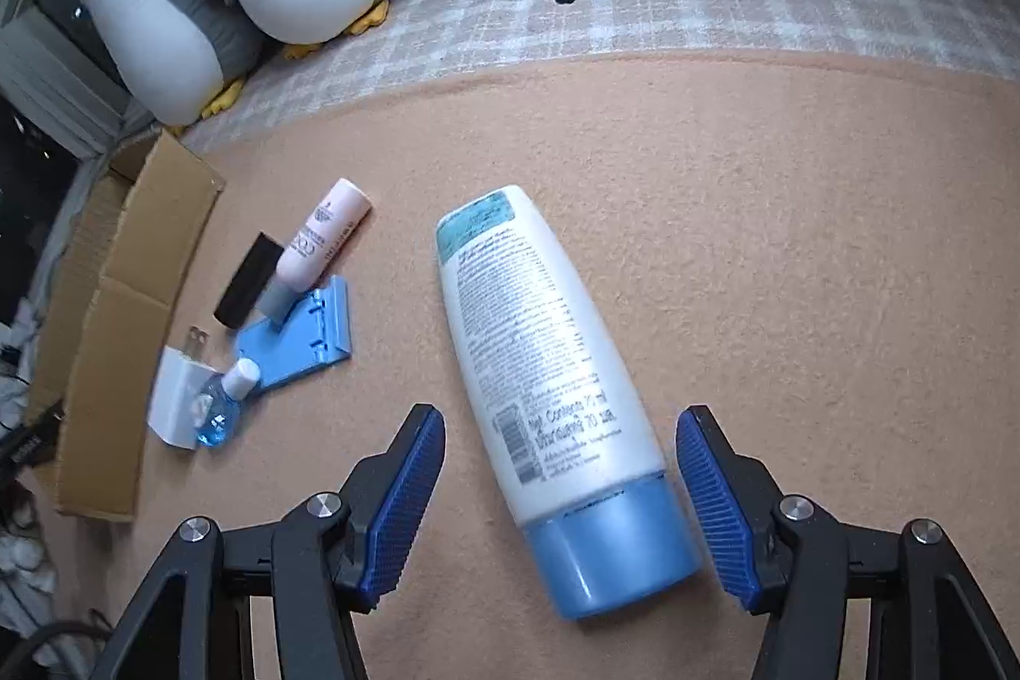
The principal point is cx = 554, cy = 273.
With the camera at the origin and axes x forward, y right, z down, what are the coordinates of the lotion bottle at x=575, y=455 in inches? (4.5, 0.2, 1.6)
